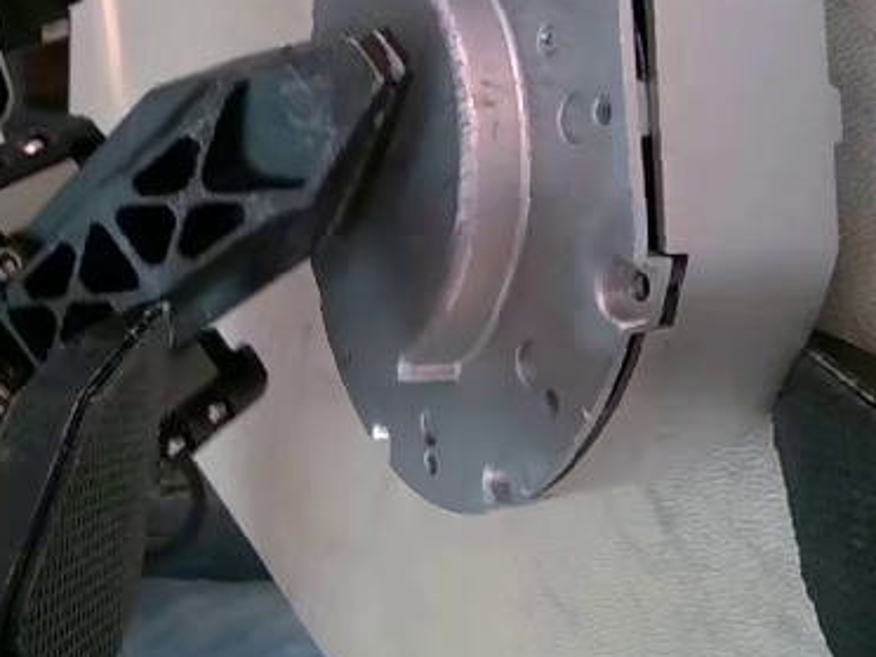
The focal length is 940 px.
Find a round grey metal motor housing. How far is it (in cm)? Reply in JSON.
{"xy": [580, 262], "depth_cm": 9.1}
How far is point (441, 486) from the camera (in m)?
0.12
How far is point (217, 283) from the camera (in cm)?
12.1
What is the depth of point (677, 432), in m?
0.09
